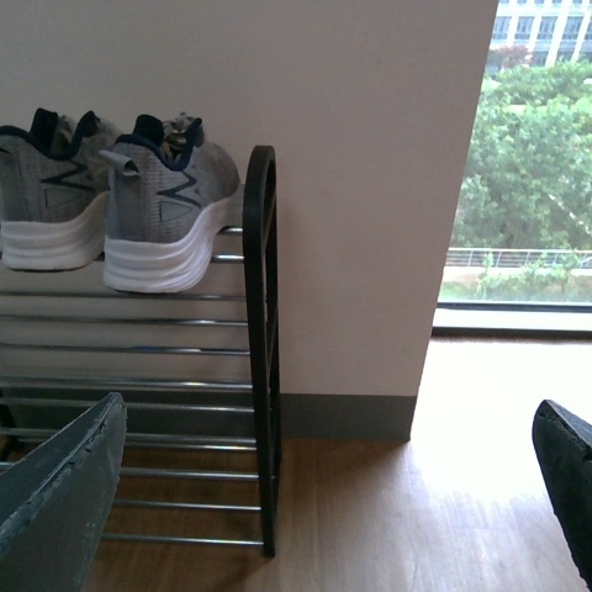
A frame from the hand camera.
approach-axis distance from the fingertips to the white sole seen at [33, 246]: 0.31 m
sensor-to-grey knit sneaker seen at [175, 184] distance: 0.40 m
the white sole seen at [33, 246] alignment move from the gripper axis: 0.23 m left; 0.10 m down
